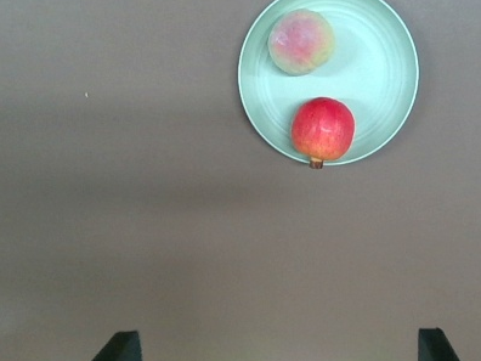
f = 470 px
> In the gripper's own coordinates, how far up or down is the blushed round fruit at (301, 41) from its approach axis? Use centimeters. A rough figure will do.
up 16
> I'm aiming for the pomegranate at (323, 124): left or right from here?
right
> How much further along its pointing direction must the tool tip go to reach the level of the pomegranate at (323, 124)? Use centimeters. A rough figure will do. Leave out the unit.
40
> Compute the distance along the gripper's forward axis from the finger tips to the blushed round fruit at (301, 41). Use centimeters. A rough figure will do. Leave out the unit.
39
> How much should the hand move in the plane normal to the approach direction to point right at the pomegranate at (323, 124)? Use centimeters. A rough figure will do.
right 3 / up 6
